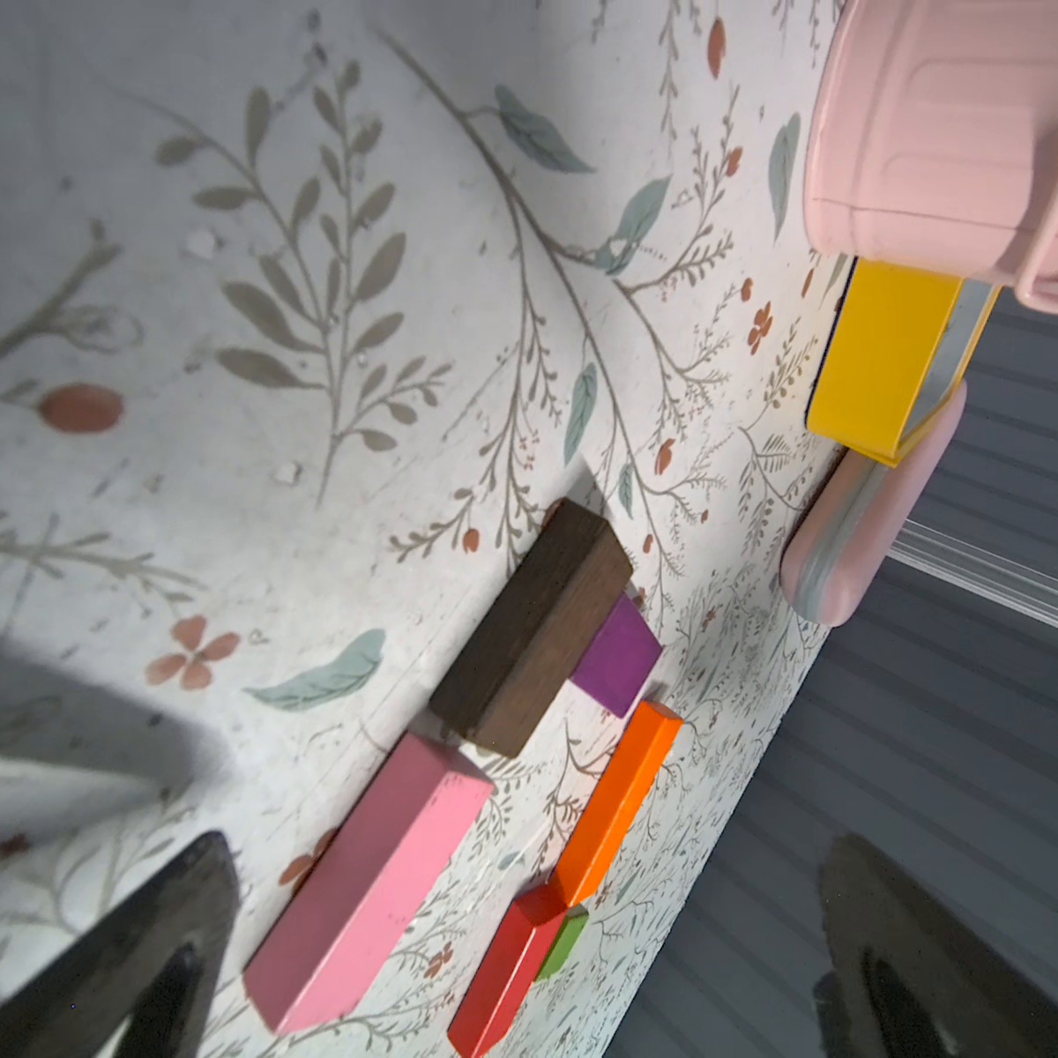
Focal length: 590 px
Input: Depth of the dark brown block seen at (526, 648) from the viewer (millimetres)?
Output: I'd estimate 141 mm.
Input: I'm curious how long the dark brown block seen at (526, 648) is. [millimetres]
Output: My estimate is 58 mm.
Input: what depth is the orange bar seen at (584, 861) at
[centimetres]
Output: Somewhere near 26.2 cm.
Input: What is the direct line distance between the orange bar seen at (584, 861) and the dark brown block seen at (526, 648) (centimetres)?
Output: Best guess: 16.6 cm.
